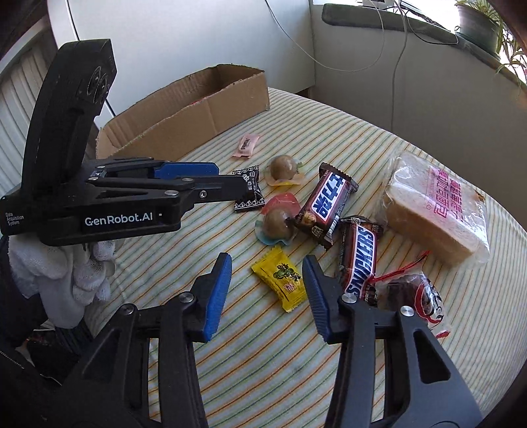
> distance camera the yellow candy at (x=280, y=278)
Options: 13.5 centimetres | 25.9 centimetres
13.5 centimetres
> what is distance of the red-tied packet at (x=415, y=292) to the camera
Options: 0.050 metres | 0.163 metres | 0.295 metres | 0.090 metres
0.090 metres
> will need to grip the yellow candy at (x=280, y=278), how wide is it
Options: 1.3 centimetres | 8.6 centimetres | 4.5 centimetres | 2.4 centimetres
2.4 centimetres
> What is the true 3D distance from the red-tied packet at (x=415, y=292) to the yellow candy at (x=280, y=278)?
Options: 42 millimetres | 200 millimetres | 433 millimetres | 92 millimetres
92 millimetres
